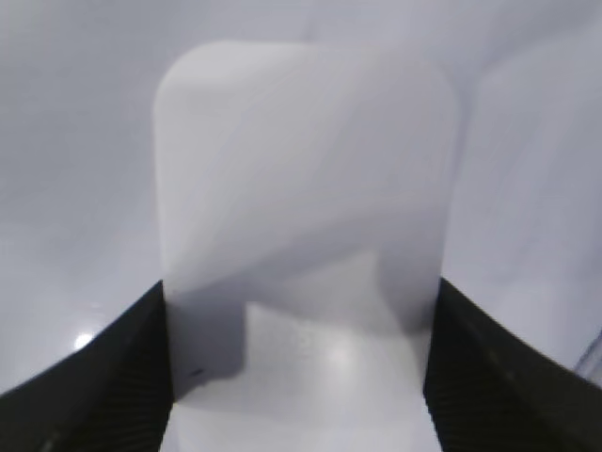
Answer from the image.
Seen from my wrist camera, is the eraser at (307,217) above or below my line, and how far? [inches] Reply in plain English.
Offset is 1.3 inches up.
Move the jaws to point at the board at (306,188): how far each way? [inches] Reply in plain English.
The move is 0.1 inches to the right and 1.5 inches up.
